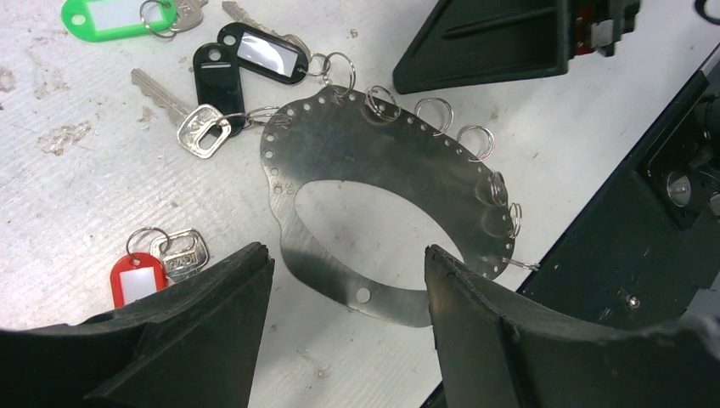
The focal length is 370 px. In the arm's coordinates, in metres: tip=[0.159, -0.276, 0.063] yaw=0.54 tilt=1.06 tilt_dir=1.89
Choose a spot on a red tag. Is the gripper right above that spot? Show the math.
Red tag: at (138, 280)
Going straight down, the gripper lands at: (313, 251)
Offset right in the image: about -0.082 m
Offset up in the image: about -0.015 m
Image right, in the arm's axes = (cos(yaw), sin(yaw)) = (cos(0.54), sin(0.54)) = (0.858, 0.514)
Image up, in the arm's axes = (-sin(yaw), cos(yaw)) = (-0.514, 0.858)
Move = offset right * image right + offset up * image up = -0.082 * (0.858, 0.514) + (-0.015) * (-0.514, 0.858) = (-0.063, -0.055) m
New position = tip + move = (0.159, -0.276) + (-0.063, -0.055) = (0.096, -0.331) m
Distance to move = sqrt((-0.063)^2 + (-0.055)^2) = 0.084 m
Lined up (within 0.02 m)? 0.084 >= 0.02, so no
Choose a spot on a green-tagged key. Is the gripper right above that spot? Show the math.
Green-tagged key: at (101, 20)
Going straight down, the gripper lands at: (313, 251)
Offset right in the image: about -0.107 m
Offset up in the image: about 0.107 m
Image right, in the arm's axes = (cos(yaw), sin(yaw)) = (cos(0.54), sin(0.54)) = (0.858, 0.514)
Image up, in the arm's axes = (-sin(yaw), cos(yaw)) = (-0.514, 0.858)
Move = offset right * image right + offset up * image up = -0.107 * (0.858, 0.514) + 0.107 * (-0.514, 0.858) = (-0.147, 0.037) m
New position = tip + move = (0.159, -0.276) + (-0.147, 0.037) = (0.012, -0.239) m
Distance to move = sqrt((-0.147)^2 + 0.037^2) = 0.152 m
Lined up (within 0.02 m)? 0.152 >= 0.02, so no
